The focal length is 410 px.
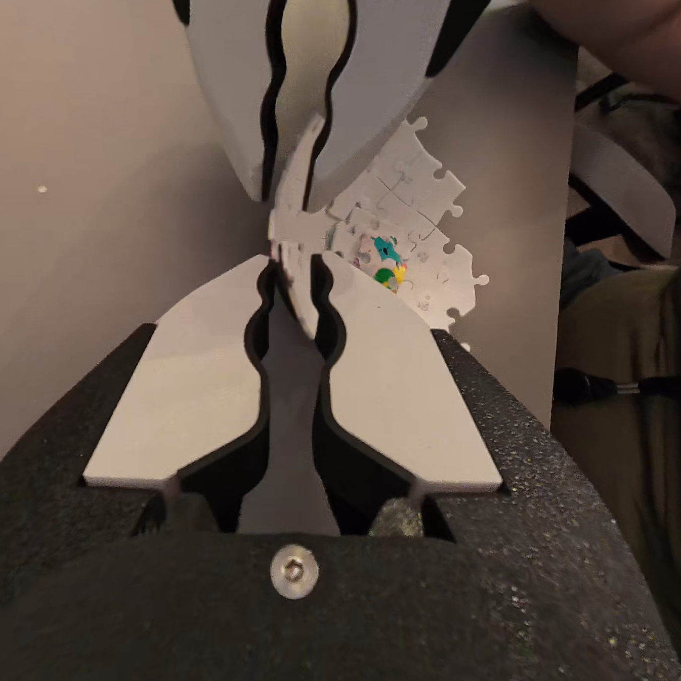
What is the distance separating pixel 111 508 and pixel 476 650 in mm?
49

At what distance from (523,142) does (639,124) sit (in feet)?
6.287

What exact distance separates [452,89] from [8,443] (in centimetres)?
29.2

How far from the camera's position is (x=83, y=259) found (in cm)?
14.9

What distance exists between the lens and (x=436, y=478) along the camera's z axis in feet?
0.228

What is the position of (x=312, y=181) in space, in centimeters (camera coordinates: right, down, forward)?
(-1.0, -5.1, 12.3)

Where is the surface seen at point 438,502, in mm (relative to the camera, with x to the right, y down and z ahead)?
(14, 23, 67)

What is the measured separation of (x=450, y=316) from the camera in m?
0.208

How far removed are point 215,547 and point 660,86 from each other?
16.47 inches

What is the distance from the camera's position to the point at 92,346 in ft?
0.494

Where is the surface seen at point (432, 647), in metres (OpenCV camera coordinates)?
(0.009, 0.032, 0.050)

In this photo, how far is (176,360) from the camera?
83 mm

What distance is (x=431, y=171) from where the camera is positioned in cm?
19.4

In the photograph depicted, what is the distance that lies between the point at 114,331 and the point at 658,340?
41.4 cm

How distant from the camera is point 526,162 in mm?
276

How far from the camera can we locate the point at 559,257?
0.935ft

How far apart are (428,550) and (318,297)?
0.077 m

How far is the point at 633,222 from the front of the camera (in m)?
0.527
